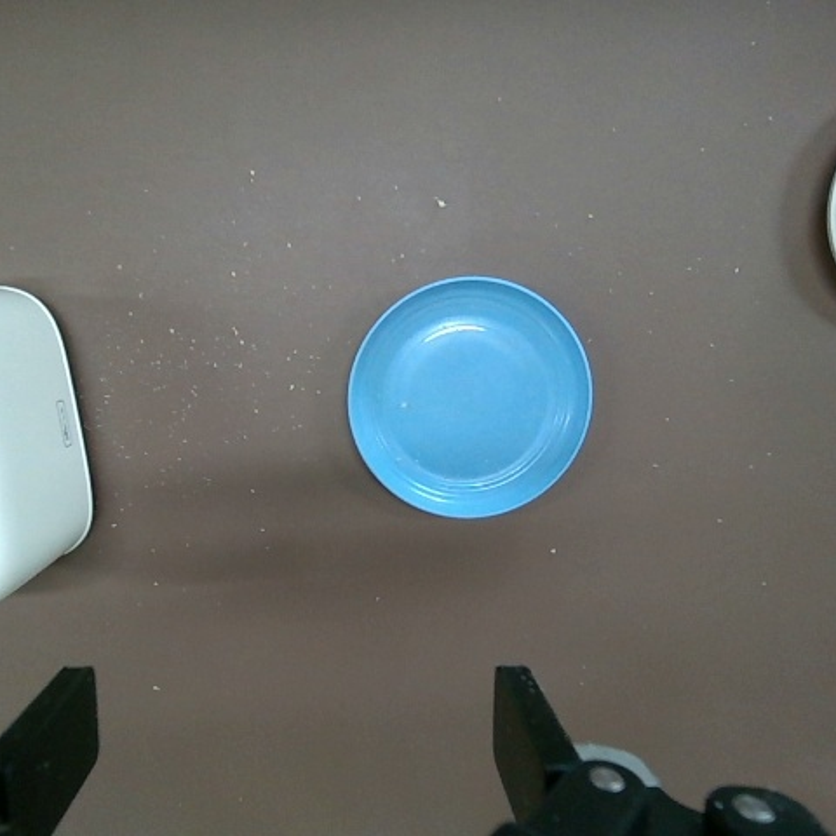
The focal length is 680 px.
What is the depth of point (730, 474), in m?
0.581
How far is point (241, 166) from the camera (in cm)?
54.5
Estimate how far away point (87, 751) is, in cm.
14.4
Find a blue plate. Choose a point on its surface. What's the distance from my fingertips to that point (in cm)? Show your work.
Where the fingertips would meet: pixel (298, 680), depth ≈ 16.4 cm
Blue plate: pixel (471, 387), depth ≈ 56.4 cm
Forward = object depth − fingertip depth = 56.4 − 16.4 = 40.0 cm
Right of the fingertips ≈ 11.9 cm
Down from the fingertips ≈ -9.4 cm
Distance = √(forward² + right² + down²) = √(40.0² + 11.9² + (-9.4)²) = 42.8 cm
